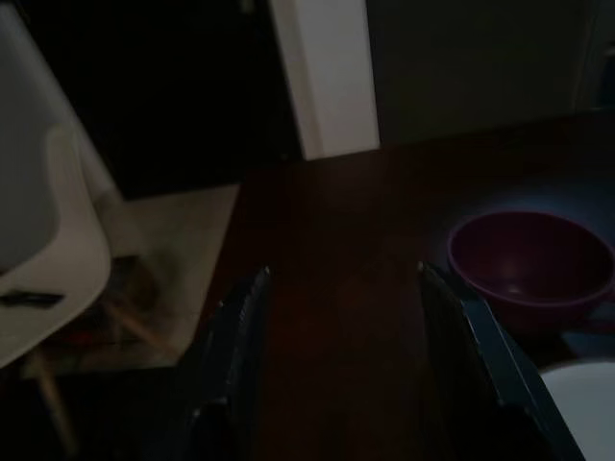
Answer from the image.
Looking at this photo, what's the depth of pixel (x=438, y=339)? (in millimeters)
Looks like 92mm.
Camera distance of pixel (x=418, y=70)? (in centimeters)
Roughly 85.4cm.
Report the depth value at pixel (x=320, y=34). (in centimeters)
It's 81.7cm away.
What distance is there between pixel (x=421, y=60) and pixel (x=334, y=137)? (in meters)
Just about 0.249m.
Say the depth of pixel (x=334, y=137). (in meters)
Its depth is about 0.936m.
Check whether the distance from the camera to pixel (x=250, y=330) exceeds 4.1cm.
yes
